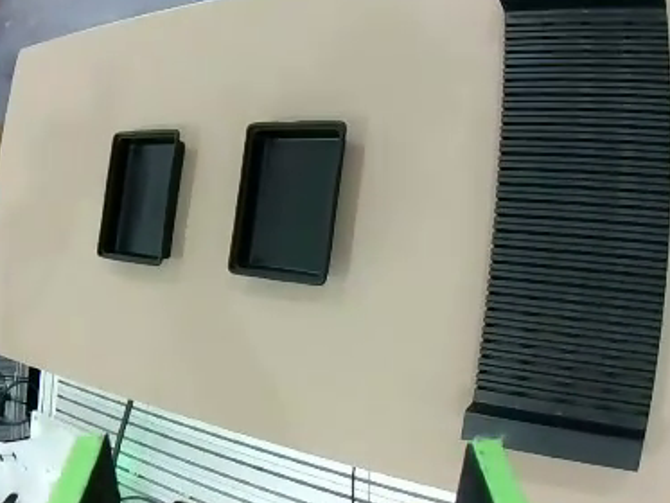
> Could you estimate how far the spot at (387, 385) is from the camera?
About 0.703 meters.
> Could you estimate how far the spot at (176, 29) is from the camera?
About 0.917 meters.
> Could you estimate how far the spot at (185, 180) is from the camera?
About 0.877 meters.
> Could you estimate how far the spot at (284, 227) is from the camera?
About 0.787 meters.
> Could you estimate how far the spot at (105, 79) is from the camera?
About 0.984 meters.
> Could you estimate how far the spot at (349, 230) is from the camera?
About 0.745 meters.
